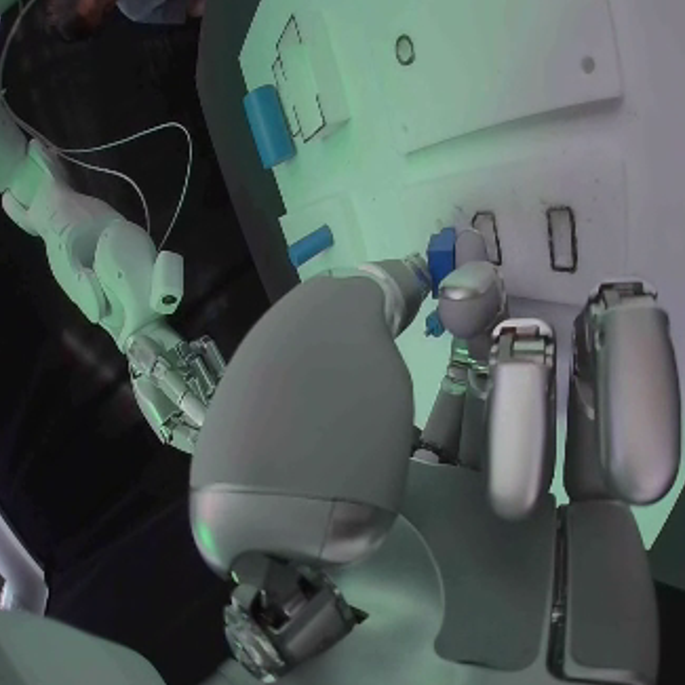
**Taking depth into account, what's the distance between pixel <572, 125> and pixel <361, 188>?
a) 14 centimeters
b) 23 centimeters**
a) 14 centimeters

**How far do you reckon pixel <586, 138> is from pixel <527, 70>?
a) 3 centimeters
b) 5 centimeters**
a) 3 centimeters

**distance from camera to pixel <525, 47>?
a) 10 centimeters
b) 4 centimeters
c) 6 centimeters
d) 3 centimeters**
c) 6 centimeters

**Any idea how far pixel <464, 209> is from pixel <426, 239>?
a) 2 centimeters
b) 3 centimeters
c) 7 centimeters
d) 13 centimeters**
b) 3 centimeters

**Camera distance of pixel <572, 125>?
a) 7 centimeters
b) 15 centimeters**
a) 7 centimeters

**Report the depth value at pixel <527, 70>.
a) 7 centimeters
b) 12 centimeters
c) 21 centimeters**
a) 7 centimeters

